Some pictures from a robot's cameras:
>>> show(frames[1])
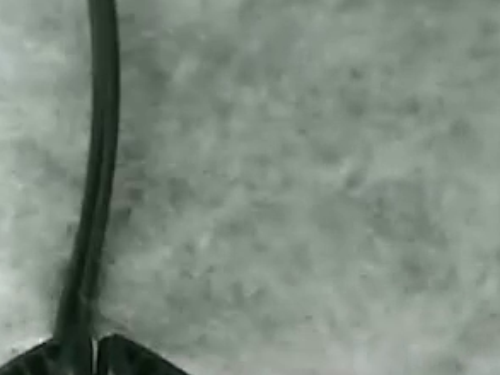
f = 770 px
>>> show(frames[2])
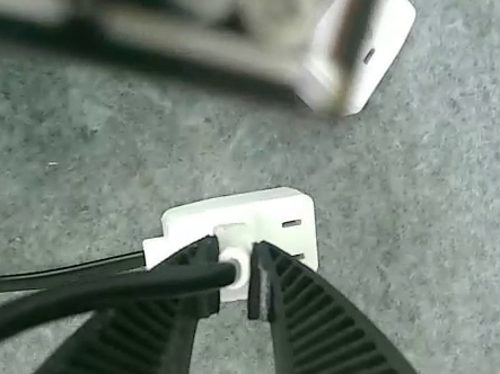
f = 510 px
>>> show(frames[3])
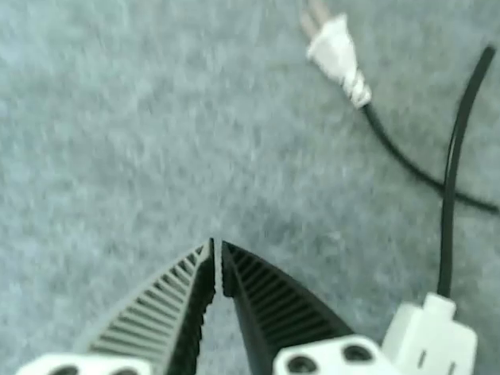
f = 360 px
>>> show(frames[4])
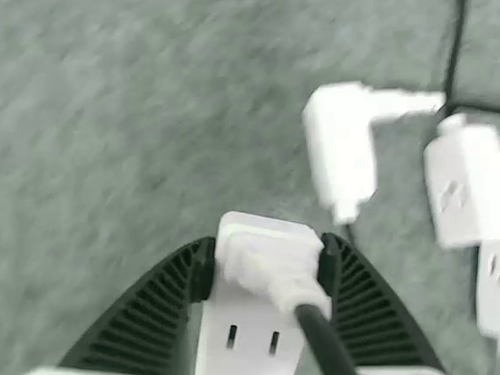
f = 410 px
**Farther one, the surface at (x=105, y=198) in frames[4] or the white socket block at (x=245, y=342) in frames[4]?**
the surface at (x=105, y=198) in frames[4]

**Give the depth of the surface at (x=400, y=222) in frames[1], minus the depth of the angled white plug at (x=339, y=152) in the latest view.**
-4.6cm

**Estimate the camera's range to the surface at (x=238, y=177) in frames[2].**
20.7cm

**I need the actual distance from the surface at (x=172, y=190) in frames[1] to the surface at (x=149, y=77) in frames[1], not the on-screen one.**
1.8cm

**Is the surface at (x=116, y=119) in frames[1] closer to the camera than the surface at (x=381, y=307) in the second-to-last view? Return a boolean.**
true

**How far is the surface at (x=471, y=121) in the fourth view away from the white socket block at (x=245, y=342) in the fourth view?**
14.9cm

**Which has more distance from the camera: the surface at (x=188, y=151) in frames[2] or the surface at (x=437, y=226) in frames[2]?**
the surface at (x=437, y=226) in frames[2]

